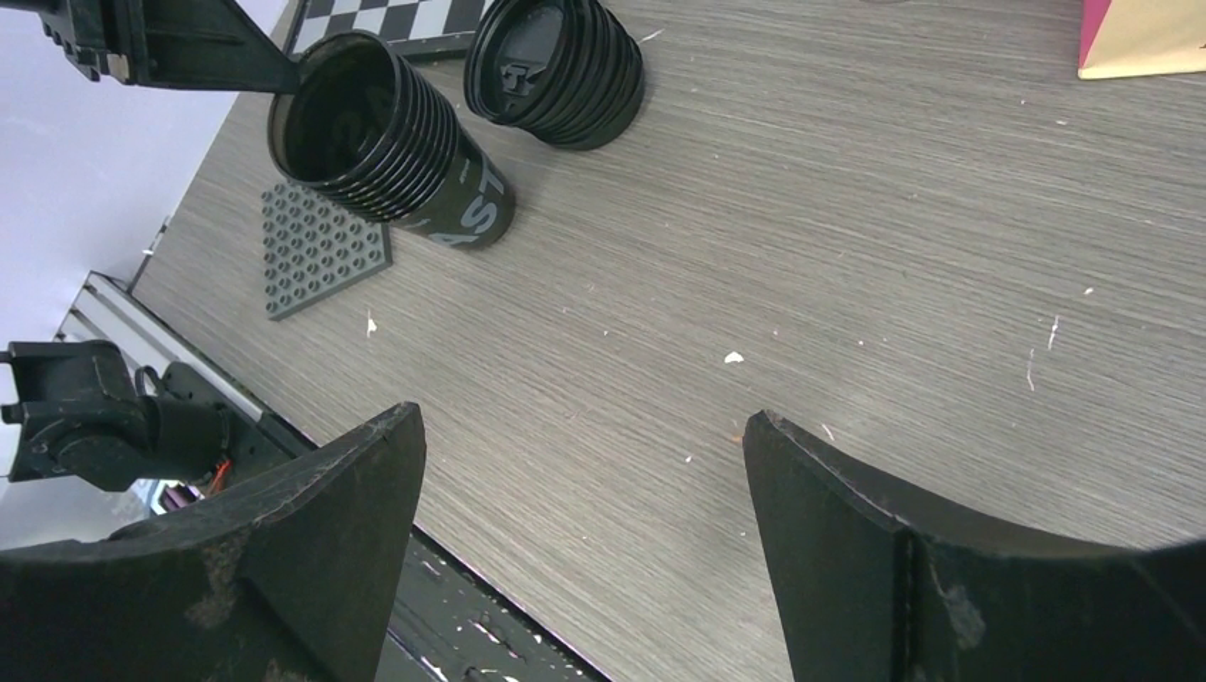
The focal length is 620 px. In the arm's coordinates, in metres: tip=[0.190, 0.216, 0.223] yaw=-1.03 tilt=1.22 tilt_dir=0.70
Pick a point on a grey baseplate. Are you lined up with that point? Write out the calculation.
Grey baseplate: at (324, 247)
Going straight down, the gripper lands at: (749, 490)
Offset right in the picture ≈ -0.323 m
Offset up in the picture ≈ 0.207 m
Picture right, in the arm's axes = (cos(yaw), sin(yaw)) = (cos(-1.03), sin(-1.03)) = (0.515, -0.857)
Picture up, in the arm's axes = (-sin(yaw), cos(yaw)) = (0.857, 0.515)
Move = offset right × picture right + offset up × picture up = -0.323 × (0.515, -0.857) + 0.207 × (0.857, 0.515) = (0.011, 0.383) m
Goal = tip + move = (0.190, 0.216) + (0.011, 0.383) = (0.201, 0.599) m
Length of the move = √(0.011² + 0.383²) = 0.383 m
Lined up (within 0.02 m)? 0.383 ≥ 0.02, so no
